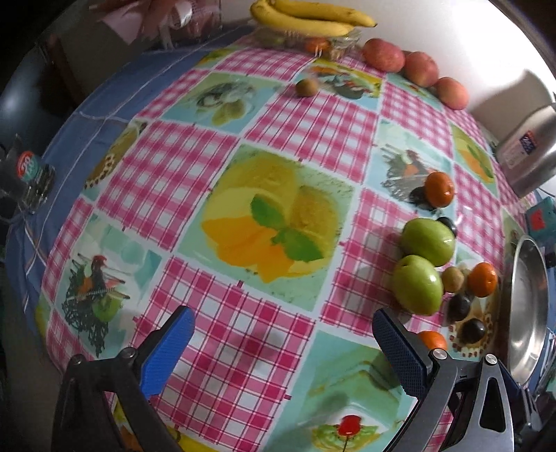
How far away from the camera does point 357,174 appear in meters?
0.186

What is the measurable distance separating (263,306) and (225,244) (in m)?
0.055

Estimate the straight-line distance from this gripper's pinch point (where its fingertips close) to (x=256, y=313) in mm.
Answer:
27

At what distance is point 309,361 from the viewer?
0.137 m

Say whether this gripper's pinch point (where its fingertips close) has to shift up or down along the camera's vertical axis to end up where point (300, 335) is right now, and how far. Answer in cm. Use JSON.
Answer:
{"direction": "down", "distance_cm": 3.0}

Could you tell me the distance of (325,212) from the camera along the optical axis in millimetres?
173

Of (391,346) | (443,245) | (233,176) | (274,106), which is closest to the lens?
(391,346)

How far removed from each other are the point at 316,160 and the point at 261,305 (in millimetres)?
136

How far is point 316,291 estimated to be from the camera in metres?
0.154

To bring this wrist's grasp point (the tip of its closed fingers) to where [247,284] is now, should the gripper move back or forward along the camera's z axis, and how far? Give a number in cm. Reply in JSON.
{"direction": "forward", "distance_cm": 2.1}

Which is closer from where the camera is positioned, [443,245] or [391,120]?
[443,245]

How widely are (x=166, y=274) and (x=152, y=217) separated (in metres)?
0.055

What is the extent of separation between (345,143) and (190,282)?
0.197 metres

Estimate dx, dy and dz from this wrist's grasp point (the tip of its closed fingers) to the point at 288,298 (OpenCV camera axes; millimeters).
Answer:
(5, 4, 20)

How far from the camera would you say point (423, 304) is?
0.418 feet

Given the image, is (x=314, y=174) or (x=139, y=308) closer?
(x=139, y=308)

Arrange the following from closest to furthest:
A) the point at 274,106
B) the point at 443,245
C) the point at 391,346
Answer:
the point at 391,346 < the point at 443,245 < the point at 274,106

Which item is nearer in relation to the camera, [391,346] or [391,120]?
[391,346]

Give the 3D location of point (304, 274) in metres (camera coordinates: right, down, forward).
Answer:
(0.017, 0.022, 0.157)

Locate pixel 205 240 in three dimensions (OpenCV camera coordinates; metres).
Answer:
(-0.059, -0.003, 0.160)

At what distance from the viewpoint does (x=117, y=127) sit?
0.193 m

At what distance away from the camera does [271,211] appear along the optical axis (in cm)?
17.0

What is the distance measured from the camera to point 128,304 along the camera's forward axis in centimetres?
13.7

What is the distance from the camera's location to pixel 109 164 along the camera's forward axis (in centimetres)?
17.7

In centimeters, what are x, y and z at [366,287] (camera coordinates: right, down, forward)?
(6.7, 3.3, 15.7)

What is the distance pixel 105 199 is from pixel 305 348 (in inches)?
9.44

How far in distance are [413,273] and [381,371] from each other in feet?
0.273
